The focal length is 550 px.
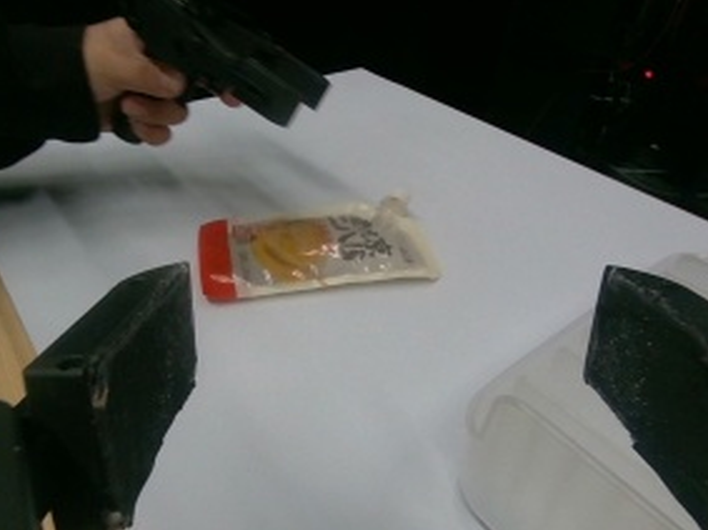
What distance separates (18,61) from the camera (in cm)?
34.1

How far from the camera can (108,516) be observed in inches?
2.68

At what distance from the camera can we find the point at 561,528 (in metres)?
0.188

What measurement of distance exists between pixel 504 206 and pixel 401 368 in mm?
218

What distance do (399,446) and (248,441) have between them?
0.075 meters

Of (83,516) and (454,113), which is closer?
(83,516)

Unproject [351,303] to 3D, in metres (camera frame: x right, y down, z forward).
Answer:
(-0.002, 0.026, 0.358)

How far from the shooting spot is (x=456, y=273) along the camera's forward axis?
39.2 centimetres

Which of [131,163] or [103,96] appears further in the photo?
[131,163]

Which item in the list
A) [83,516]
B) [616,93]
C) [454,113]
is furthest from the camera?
[616,93]

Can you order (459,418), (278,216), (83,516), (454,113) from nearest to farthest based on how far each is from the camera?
(83,516) → (459,418) → (278,216) → (454,113)

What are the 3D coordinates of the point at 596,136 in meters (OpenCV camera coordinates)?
(0.860, -0.457, 1.958)

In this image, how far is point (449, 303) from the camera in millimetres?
365

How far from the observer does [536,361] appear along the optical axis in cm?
24.7

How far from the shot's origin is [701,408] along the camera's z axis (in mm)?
73

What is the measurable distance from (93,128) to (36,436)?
366mm

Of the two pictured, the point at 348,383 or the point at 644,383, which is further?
the point at 348,383

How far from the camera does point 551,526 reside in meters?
0.192

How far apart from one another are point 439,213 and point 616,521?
1.031 feet

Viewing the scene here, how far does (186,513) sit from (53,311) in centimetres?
16.8

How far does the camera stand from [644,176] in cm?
196.1

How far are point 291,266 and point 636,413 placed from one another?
11.16 inches

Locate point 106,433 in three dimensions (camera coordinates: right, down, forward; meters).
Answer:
(-0.030, 0.021, 0.065)
